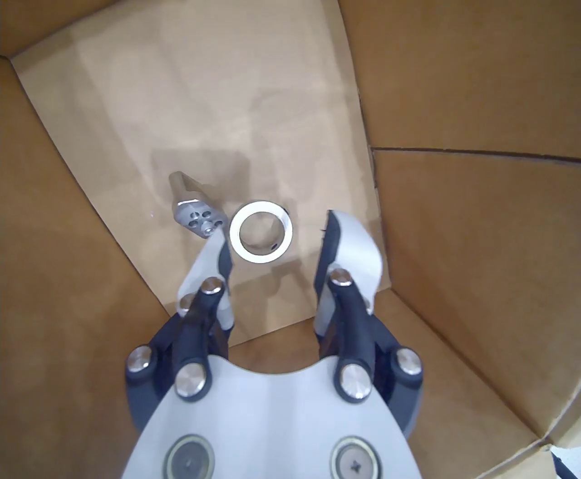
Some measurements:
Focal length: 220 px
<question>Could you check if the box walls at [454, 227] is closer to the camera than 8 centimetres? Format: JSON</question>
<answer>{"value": false}</answer>
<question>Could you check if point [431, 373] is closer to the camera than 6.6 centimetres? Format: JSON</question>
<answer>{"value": false}</answer>
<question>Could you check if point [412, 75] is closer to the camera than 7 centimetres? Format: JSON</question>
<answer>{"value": false}</answer>
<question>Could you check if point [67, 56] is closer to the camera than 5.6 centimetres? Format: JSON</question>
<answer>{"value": false}</answer>
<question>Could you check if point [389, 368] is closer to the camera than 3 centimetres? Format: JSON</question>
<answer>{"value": false}</answer>
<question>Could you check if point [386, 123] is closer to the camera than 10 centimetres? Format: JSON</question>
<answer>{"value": false}</answer>
